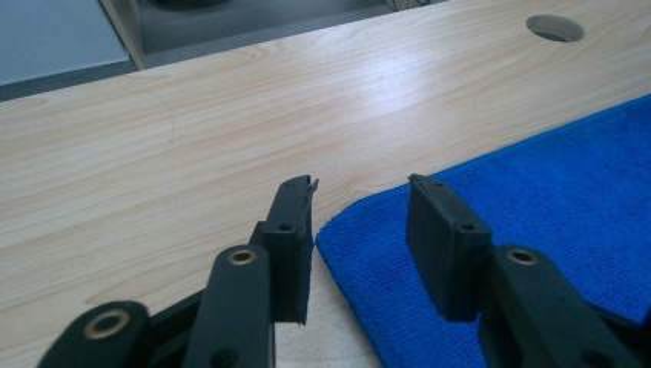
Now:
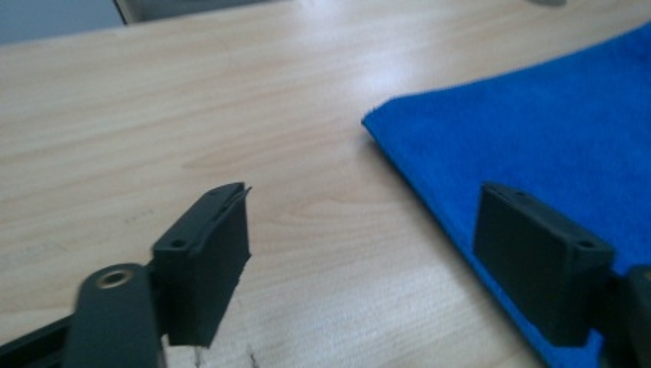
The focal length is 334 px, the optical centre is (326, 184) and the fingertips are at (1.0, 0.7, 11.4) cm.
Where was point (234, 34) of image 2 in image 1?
[184, 96]
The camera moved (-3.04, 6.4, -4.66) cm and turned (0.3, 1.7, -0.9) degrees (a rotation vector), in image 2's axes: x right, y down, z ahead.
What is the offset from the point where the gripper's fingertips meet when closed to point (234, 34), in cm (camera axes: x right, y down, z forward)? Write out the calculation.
In image 1: (184, 96)
Lens distortion: small
Corrected for the turn = (184, 96) rotated by (-0.3, -1.7, 0.9) degrees = (174, 94)
Parallax in x = 174 - 234 = -60 px
Pixels from centre = 174 - 326 = -152 px
Depth = (focal length × move right - pixels from centre × move ahead) / parallax = (334 × (-3.04) - (-152) × (-4.66)) / (-60) = (-1015.36 - 708.32) / (-60) = -1723.68 / (-60) = 28.7 cm
Right of the camera = (x - centre x) × depth / focal length = (234 - 326) × 28.7 / 334 = -7.9 cm
Down from the camera = (y - centre y) × depth / focal length = (34 - 184) × 28.7 / 334 = -12.9 cm
From the fingertips = (right, down, depth) - fingertips = (-7.9, -12.9, 28.7) - (1.0, 0.7, 11.4) = (-8.9, -13.6, 17.3) cm
Would closing now pinch that exact spot? no
